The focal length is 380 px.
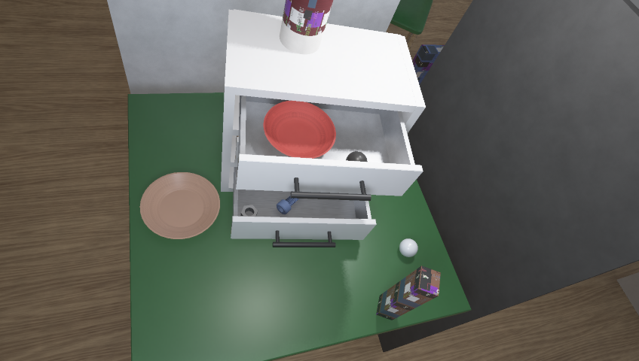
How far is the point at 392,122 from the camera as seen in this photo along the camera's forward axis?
0.730m

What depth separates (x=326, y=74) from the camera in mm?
664

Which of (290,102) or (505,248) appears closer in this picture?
(290,102)

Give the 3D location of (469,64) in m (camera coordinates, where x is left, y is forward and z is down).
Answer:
(-0.400, 1.011, -0.310)

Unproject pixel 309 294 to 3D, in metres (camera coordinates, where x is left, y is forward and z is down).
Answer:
(0.021, 0.802, 0.241)

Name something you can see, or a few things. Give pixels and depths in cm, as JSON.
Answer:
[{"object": "box", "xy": [409, 293], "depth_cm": 67.6}, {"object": "bowl", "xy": [299, 129], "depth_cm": 71.6}, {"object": "ball", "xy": [408, 247], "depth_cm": 87.2}, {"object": "plate", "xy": [179, 205], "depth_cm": 83.1}]

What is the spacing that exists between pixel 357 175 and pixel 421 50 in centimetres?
194.7

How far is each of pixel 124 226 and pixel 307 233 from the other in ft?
3.978

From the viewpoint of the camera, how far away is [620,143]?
2.228ft

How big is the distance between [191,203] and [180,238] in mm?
95

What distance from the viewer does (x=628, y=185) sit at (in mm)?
673

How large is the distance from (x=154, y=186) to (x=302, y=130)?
0.359 m

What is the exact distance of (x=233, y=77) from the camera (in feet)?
1.999

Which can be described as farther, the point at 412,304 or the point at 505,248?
the point at 505,248

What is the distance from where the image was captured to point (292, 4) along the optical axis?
1.990 feet

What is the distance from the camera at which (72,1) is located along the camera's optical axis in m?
2.302

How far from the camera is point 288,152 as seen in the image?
0.677 metres
